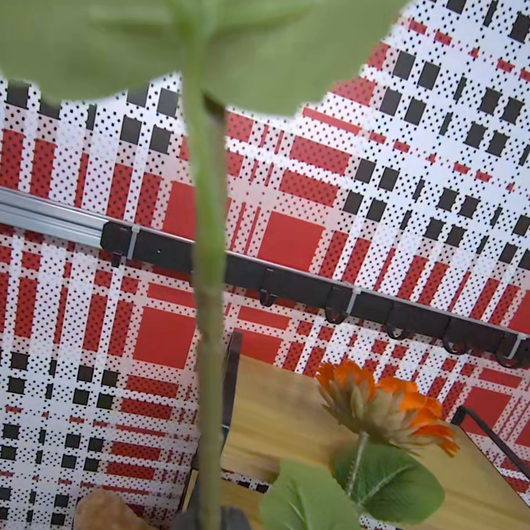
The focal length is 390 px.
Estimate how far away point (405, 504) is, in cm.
28.0
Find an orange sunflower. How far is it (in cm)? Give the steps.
Pixel: (384, 410)
Edges: (377, 441), (399, 380)
Size in the image = √((399 - 377)² + (441 - 380)²) = 65 px
Actual size ≈ 4.7 cm
Depth = focal length × actual size / size in the image = 390 × 4.7 / 65 = 28.2 cm
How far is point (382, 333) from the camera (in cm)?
52.0
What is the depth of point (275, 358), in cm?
52.0
